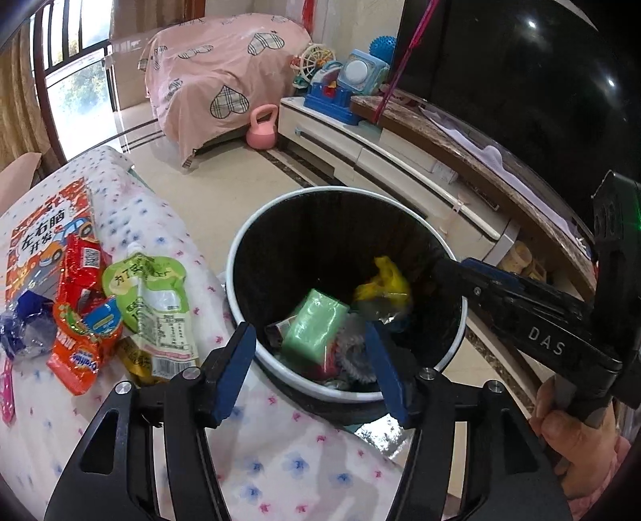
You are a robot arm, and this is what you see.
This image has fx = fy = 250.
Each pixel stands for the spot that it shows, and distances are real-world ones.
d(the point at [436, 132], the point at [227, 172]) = 0.95 metres
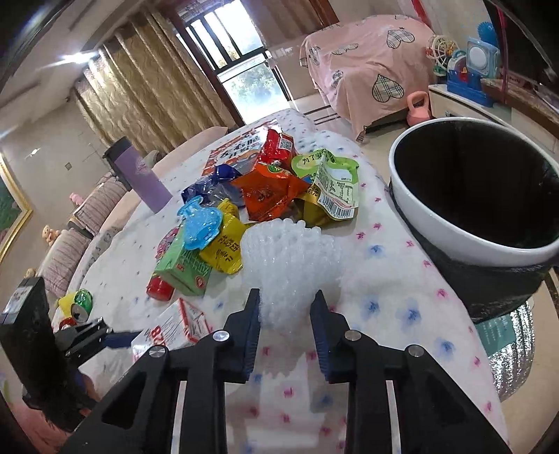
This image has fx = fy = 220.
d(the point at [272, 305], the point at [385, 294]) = 0.07 metres
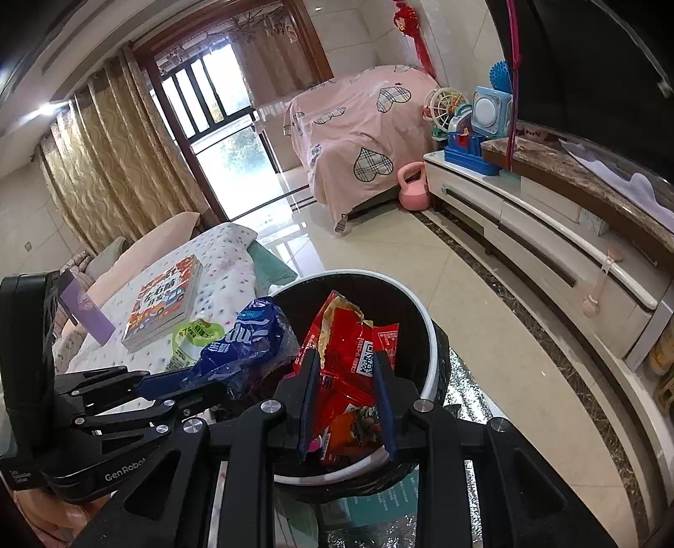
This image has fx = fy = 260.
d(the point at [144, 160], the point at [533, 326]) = 2.74 metres
